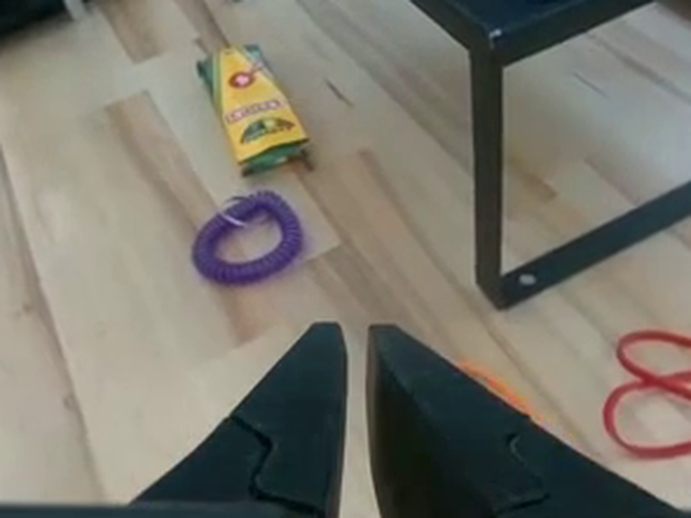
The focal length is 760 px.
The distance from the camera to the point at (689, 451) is 270 mm.
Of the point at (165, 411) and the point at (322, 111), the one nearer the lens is the point at (165, 411).
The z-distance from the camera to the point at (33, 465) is 297 mm.
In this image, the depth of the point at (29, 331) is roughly 341 mm.
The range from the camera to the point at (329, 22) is 467 mm.
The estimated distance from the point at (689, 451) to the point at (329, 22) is 318 mm.
